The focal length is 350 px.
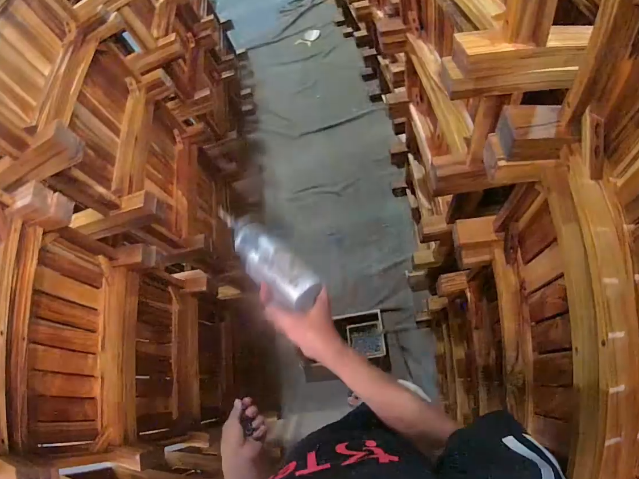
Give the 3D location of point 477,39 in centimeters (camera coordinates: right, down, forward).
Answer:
(21.3, -24.9, 36.2)

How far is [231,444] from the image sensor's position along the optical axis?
1.570 feet

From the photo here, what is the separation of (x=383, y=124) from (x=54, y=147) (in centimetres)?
170.8

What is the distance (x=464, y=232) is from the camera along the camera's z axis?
59.7 cm

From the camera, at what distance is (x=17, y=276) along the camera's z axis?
42.3cm

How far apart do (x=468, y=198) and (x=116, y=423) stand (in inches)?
37.24

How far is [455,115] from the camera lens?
68.8 cm

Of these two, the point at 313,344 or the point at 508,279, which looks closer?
the point at 313,344

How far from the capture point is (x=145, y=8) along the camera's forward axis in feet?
3.455

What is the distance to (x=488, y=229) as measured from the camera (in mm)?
577

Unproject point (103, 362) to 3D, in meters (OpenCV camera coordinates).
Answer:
(-0.452, 0.274, 0.613)

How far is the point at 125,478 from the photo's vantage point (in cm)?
75.9

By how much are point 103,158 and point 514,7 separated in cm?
92.1

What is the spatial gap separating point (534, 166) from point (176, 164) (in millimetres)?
1087

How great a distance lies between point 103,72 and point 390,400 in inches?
42.14

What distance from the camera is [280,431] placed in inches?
51.69

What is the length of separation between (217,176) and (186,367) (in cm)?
76.4

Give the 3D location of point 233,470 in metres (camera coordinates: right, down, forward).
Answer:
(-0.120, 0.363, 0.447)

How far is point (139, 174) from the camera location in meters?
0.836
